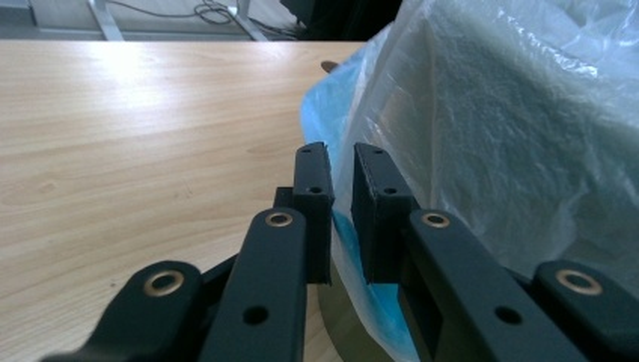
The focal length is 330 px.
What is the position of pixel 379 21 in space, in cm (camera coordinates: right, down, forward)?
(29.4, -76.1, 156.2)

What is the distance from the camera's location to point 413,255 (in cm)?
7.4

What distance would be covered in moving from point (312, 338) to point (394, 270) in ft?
0.500

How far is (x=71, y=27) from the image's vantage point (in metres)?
1.381

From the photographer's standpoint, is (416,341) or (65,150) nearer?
(416,341)

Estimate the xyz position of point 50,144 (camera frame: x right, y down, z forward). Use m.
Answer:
(-0.207, -0.028, 0.250)

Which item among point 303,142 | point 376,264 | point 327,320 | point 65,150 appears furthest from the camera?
point 303,142

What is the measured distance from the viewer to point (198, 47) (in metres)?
0.422

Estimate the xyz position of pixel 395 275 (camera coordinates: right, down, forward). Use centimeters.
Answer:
(2.1, 2.5, 8.7)

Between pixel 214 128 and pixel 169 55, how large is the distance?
0.140 meters

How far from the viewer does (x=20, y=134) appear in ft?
0.810

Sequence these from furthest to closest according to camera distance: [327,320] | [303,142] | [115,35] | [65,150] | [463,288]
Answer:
1. [115,35]
2. [303,142]
3. [65,150]
4. [327,320]
5. [463,288]

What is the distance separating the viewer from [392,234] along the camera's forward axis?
3.32 inches

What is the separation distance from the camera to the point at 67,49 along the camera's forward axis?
33.5 centimetres

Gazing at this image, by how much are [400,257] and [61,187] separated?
249 millimetres

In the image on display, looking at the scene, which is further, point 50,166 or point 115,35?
point 115,35

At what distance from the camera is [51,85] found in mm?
293

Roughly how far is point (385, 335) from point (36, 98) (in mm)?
336

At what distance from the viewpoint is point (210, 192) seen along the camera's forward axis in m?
0.269

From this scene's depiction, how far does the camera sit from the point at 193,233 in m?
0.239

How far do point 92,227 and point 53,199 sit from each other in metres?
0.035

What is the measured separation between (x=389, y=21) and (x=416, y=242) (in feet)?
5.620

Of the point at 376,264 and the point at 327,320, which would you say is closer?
the point at 376,264
